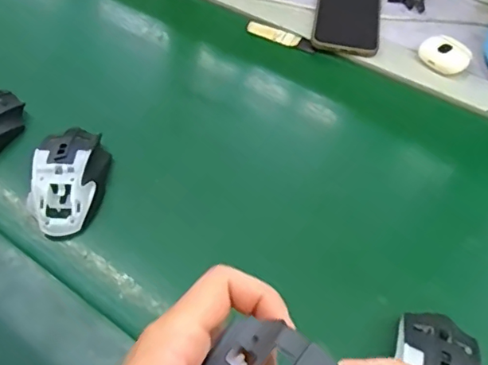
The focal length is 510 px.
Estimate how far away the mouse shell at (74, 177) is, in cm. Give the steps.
Edges: (69, 128), (69, 237)
True span: about 10.2 cm
Span in pixels = 237 - 128 = 109 px
Depth = focal length * true span / span in pixels = 510 * 10.2 / 109 = 47.7 cm
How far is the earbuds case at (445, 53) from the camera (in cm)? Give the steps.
Edges: (422, 42), (467, 67)
True span: about 5.8 cm
Span in pixels = sqrt((467 - 422)^2 + (67 - 42)^2) = 51 px
Depth = focal length * true span / span in pixels = 510 * 5.8 / 51 = 58.0 cm
